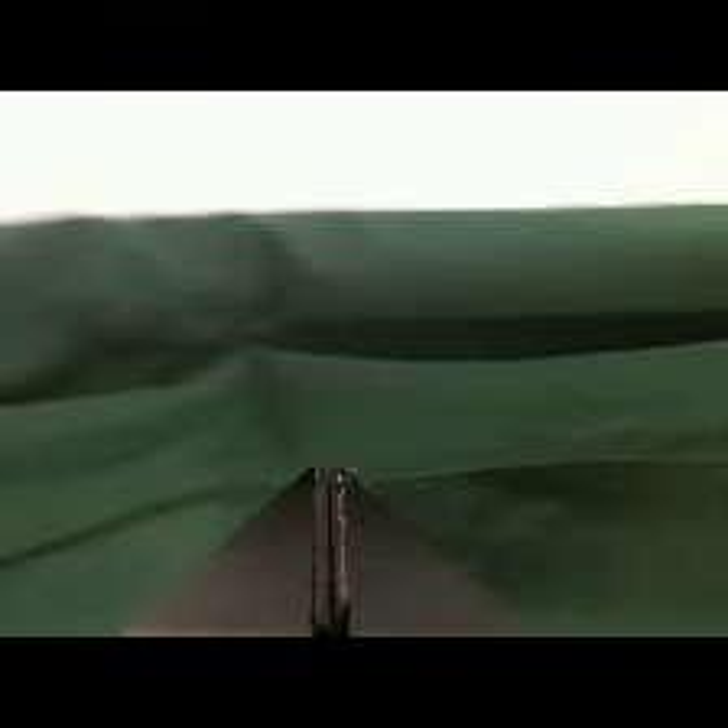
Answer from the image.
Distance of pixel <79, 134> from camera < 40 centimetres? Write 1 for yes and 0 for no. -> 1
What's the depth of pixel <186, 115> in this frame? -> 24.7 centimetres
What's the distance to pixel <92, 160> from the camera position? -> 22.7 centimetres
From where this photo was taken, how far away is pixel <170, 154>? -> 24.3 centimetres
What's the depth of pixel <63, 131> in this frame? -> 22.2 centimetres
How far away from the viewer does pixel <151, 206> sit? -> 23.8 centimetres
